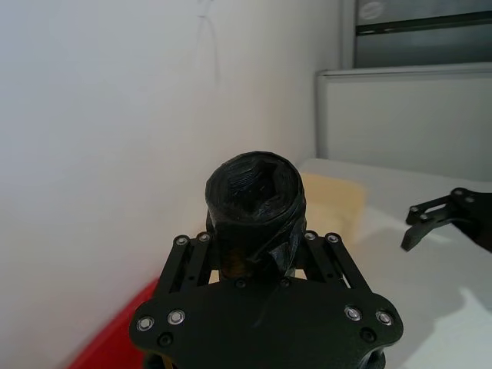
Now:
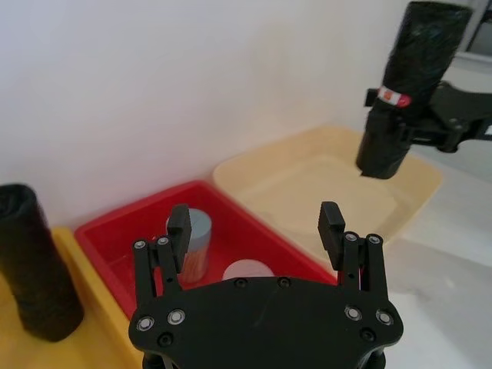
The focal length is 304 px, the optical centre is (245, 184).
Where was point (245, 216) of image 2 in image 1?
hidden
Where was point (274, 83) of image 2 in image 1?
[194, 167]
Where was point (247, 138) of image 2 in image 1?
[187, 221]
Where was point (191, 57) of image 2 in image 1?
[111, 187]
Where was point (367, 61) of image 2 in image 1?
[271, 108]
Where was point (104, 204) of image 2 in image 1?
[74, 344]
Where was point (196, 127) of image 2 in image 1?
[137, 236]
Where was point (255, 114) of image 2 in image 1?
[187, 199]
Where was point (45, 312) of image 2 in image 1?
out of view
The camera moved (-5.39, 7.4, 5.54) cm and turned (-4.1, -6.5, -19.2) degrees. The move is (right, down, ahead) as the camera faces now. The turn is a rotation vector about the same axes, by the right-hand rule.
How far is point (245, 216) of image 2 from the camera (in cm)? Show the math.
In image 1: hidden, so can't triangulate
Estimated depth ≈ 39.7 cm
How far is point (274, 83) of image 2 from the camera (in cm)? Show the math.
In image 1: (194, 167)
Lens distortion: small
Without the rotation = (194, 167) rotated by (4.1, 6.5, 19.2) degrees = (240, 136)
Shift in y = 136 − 83 = 53 px
Pixels from centre = 136 − 184 = -48 px
Depth = (focal length × move down − pixels from centre × move ahead) ÷ shift = (304 × 7.4 − (-48) × 5.54) ÷ 53 = (2249.6 − (-265.92)) ÷ 53 = 2515.52 ÷ 53 = 47.5 cm
